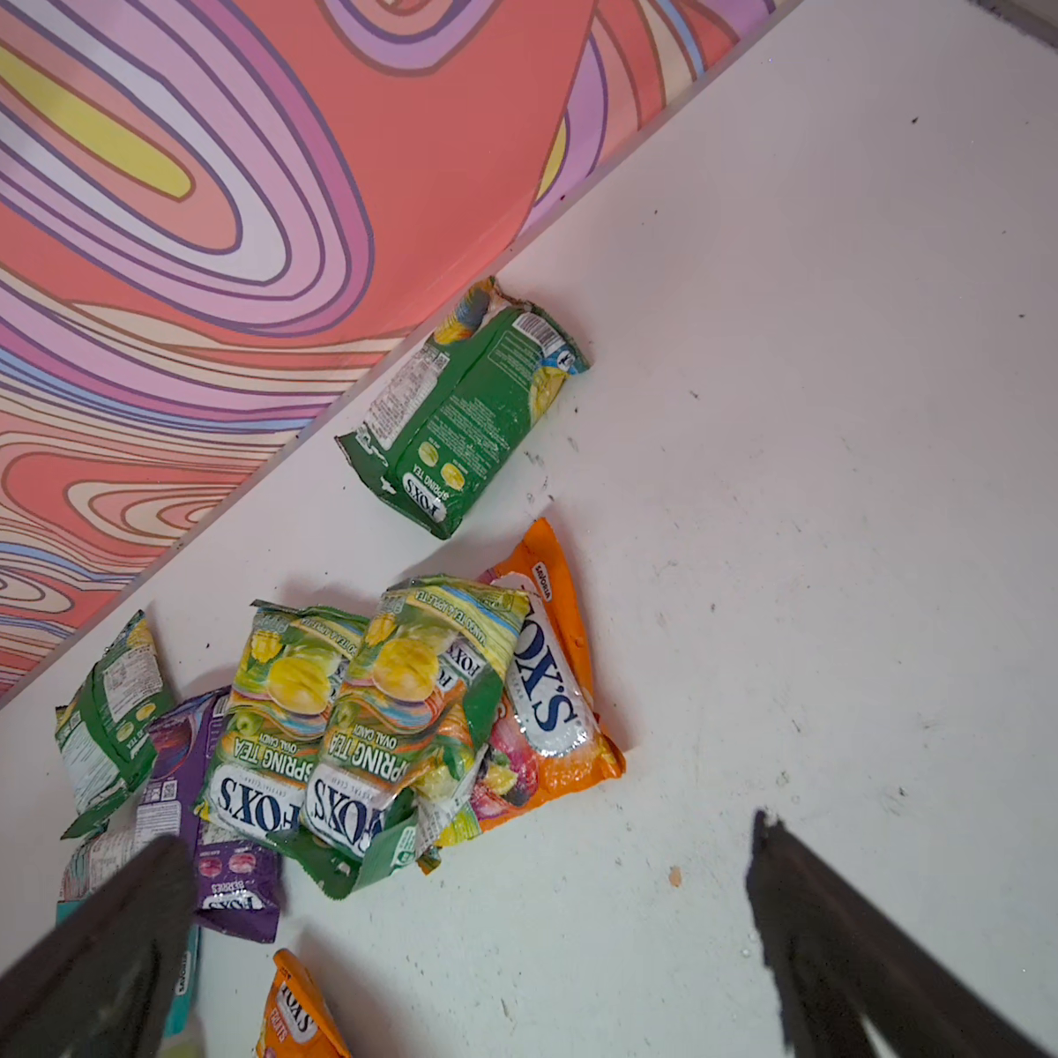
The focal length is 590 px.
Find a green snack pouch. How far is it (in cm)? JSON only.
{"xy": [474, 387], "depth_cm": 38.9}
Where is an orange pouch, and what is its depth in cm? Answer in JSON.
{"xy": [293, 1023], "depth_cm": 33.0}
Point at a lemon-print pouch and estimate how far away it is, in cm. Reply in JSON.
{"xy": [298, 651], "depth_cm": 41.6}
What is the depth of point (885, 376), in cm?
28.0
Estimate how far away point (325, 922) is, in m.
0.377
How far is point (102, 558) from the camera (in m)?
0.653
